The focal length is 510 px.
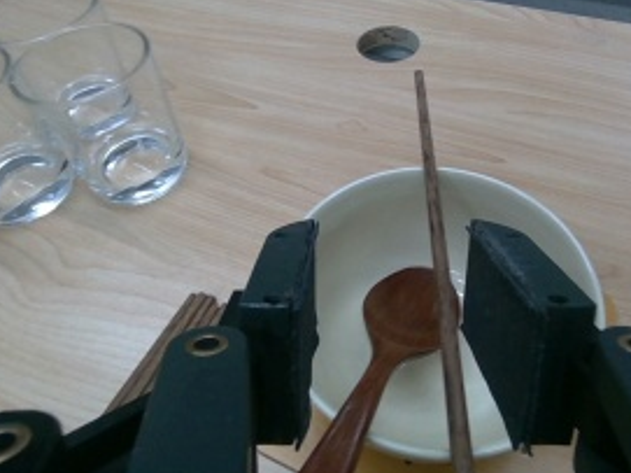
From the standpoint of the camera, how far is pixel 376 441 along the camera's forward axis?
6.12 inches

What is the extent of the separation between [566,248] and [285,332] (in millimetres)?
156

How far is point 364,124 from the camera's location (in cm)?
34.3

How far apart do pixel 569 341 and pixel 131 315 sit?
246 millimetres

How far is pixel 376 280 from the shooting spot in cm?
24.2

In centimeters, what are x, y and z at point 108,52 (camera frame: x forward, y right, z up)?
(30.8, -12.3, 11.0)

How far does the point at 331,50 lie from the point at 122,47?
16.4 cm

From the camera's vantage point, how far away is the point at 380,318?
0.691 ft

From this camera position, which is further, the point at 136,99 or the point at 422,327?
the point at 136,99

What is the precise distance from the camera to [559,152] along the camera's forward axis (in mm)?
307

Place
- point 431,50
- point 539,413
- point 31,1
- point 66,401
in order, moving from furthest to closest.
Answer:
point 431,50 > point 31,1 > point 66,401 > point 539,413

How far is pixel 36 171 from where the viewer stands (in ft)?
1.010

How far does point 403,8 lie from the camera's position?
1.391ft

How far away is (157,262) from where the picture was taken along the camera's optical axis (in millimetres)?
294

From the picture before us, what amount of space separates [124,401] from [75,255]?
10.4 centimetres

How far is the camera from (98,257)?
0.990 ft

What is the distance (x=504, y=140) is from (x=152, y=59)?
21.7 centimetres

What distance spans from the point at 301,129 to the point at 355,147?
4.2 centimetres

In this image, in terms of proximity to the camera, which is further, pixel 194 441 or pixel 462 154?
pixel 462 154

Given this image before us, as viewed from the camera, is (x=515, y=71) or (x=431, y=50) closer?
(x=515, y=71)

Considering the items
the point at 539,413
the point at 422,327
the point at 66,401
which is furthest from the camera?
the point at 66,401

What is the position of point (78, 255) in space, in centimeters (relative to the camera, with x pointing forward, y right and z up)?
(30.4, -13.8, -1.1)

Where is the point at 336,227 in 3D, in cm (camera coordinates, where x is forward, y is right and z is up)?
(22.1, 1.0, 0.4)
